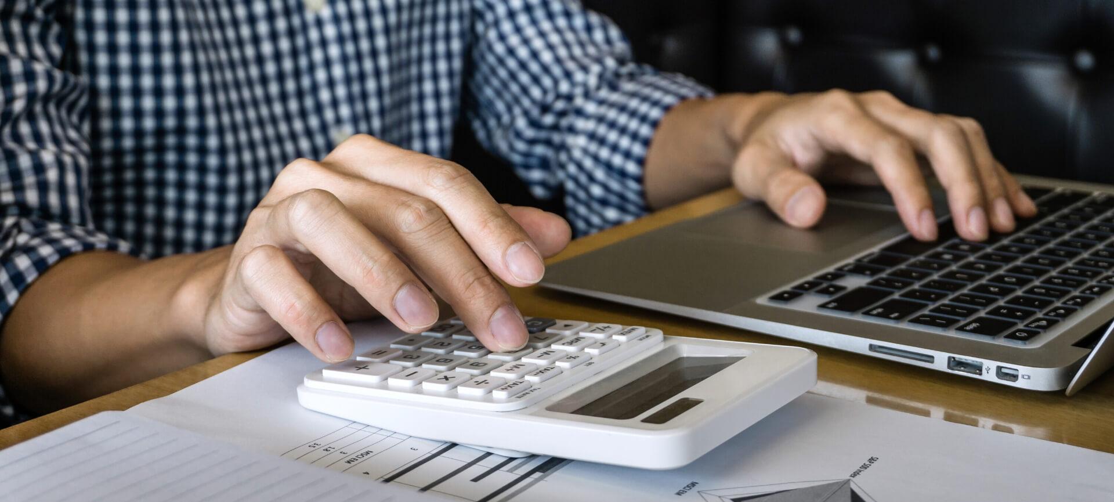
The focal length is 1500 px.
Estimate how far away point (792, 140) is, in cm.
73.8
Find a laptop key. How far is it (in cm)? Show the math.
Position in the image: (857, 299)
Endpoints: (820, 307), (892, 292)
Size in the image = sqrt((892 - 820)^2 + (307 - 292)^2) = 74 px
Actual size ≈ 2.7 cm
Depth = focal length * actual size / size in the image = 1500 * 2.7 / 74 = 54.7 cm
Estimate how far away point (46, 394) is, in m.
0.626
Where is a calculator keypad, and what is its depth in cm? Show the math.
Position in the image: (485, 367)
Endpoints: (307, 380), (662, 340)
Size in the image = sqrt((662 - 307)^2 + (380 - 340)^2) = 357 px
Actual size ≈ 11.1 cm
Depth = focal length * actual size / size in the image = 1500 * 11.1 / 357 = 46.6 cm
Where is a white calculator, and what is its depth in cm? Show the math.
Position in the image: (565, 389)
Endpoints: (297, 389), (806, 389)
Size in the image = 806 - 297 = 509 px
Actual size ≈ 15.2 cm
Depth = focal length * actual size / size in the image = 1500 * 15.2 / 509 = 44.8 cm
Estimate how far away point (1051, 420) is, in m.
0.459
